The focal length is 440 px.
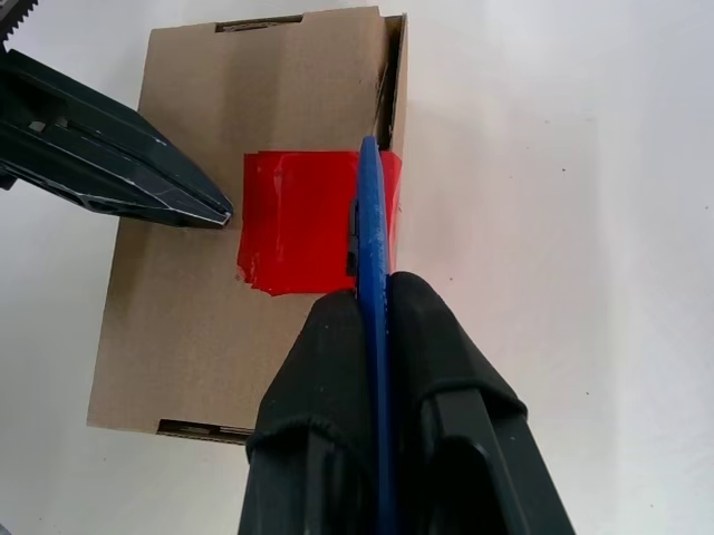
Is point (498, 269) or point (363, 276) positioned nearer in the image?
point (363, 276)

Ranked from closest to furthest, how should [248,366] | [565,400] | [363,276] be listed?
[363,276], [248,366], [565,400]

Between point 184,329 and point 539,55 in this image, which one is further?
point 539,55

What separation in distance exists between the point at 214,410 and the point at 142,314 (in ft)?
0.122

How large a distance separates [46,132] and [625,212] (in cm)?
21.4

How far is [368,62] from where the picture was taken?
0.460 feet

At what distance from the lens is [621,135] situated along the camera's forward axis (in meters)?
0.197

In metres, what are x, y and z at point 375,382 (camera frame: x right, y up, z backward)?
(0.004, -0.018, -0.068)

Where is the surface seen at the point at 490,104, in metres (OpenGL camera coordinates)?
(0.066, 0.077, -0.209)

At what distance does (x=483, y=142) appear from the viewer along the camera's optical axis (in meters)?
0.205

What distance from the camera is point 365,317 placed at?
0.077 m

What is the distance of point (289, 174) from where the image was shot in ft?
0.441

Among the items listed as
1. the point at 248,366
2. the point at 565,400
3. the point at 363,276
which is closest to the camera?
the point at 363,276

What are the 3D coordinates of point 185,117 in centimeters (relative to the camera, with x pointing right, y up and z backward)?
(-5.6, 5.0, -14.9)

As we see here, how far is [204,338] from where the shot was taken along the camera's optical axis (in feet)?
0.426

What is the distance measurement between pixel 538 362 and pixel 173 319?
0.472 feet

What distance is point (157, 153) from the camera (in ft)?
0.408

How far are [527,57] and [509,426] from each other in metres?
0.203

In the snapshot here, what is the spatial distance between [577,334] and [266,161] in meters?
0.144

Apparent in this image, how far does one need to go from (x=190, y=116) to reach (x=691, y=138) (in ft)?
0.687

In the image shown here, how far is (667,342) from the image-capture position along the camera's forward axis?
179 mm

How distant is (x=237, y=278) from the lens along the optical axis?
0.433 feet

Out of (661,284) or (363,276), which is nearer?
(363,276)
